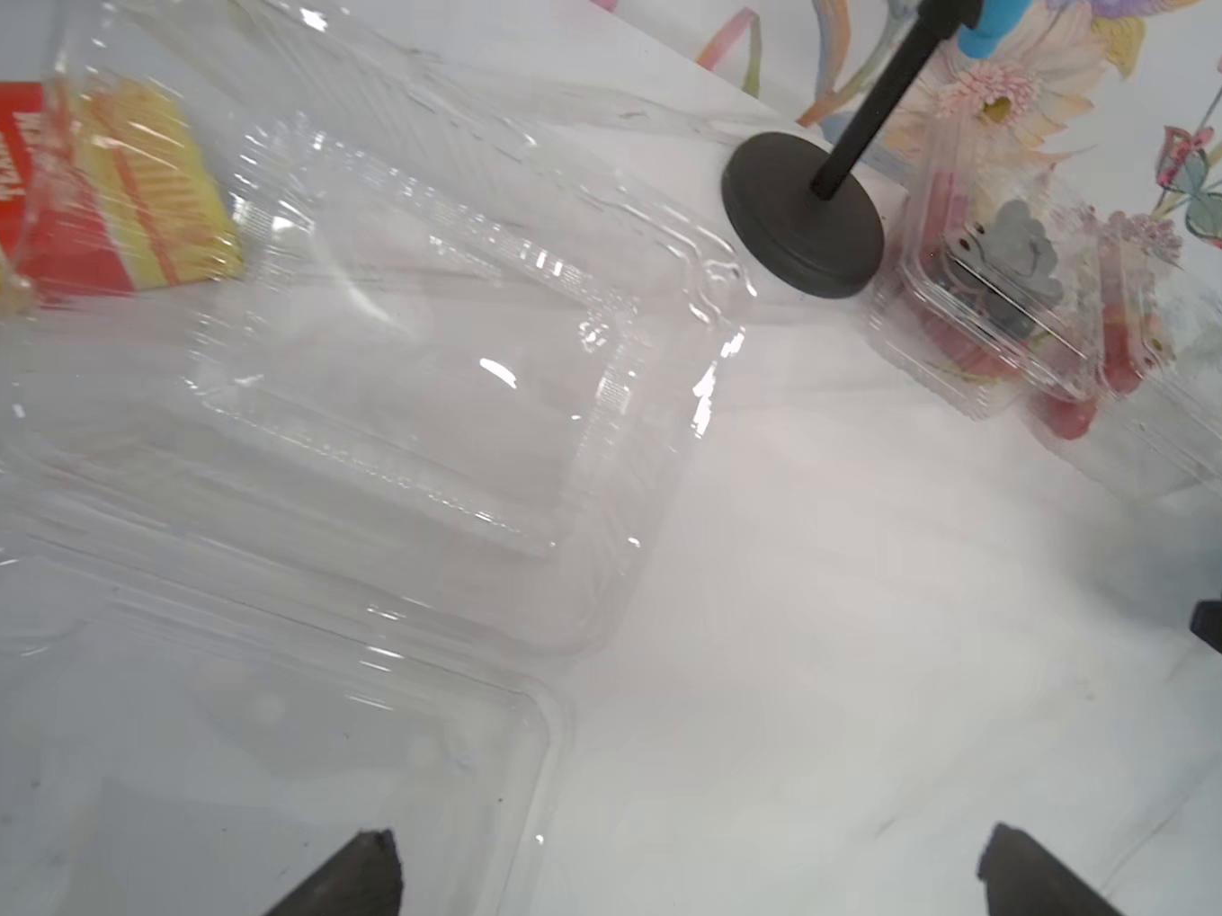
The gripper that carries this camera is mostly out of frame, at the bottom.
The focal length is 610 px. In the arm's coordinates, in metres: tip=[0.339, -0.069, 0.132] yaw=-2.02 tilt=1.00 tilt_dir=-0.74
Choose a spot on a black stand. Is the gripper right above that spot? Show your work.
Black stand: pixel (801, 211)
Spot straight below the gripper: (542, 858)
Error right in the picture ≈ 0.111 m
Error up in the picture ≈ 0.316 m
Picture right, in the arm's axes = (cos(yaw), sin(yaw)) = (cos(-2.02), sin(-2.02)) = (-0.434, -0.901)
Picture up, in the arm's axes = (-sin(yaw), cos(yaw)) = (0.901, -0.434)
Move = error right * picture right + error up * picture up = 0.111 * (-0.434, -0.901) + 0.316 * (0.901, -0.434) = (0.237, -0.237) m
Goal = tip + move = (0.339, -0.069) + (0.237, -0.237) = (0.576, -0.306) m
Distance to move = sqrt(0.237^2 + (-0.237)^2) = 0.335 m
Lined up (within 0.02 m)? 0.335 >= 0.02, so no
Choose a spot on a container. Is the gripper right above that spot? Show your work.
Container: pixel (190, 657)
Spot straight below the gripper: (542, 858)
Error right in the picture ≈ -0.110 m
Error up in the picture ≈ 0.050 m
Picture right, in the arm's axes = (cos(yaw), sin(yaw)) = (cos(-2.02), sin(-2.02)) = (-0.434, -0.901)
Picture up, in the arm's axes = (-sin(yaw), cos(yaw)) = (0.901, -0.434)
Move = error right * picture right + error up * picture up = -0.110 * (-0.434, -0.901) + 0.050 * (0.901, -0.434) = (0.093, 0.077) m
Goal = tip + move = (0.339, -0.069) + (0.093, 0.077) = (0.432, 0.008) m
Distance to move = sqrt(0.093^2 + 0.077^2) = 0.121 m
Lined up (within 0.02 m)? 0.121 >= 0.02, so no
